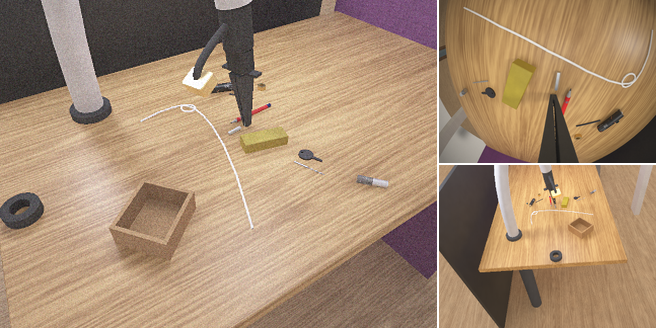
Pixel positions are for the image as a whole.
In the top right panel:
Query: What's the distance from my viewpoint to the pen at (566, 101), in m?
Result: around 0.165 m
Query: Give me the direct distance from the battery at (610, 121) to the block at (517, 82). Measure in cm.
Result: around 20.9 cm
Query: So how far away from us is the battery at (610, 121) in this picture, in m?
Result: around 0.169 m
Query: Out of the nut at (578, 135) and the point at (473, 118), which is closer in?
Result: the nut at (578, 135)
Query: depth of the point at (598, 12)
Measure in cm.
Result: around 9.5 cm
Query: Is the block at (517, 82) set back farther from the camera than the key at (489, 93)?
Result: no
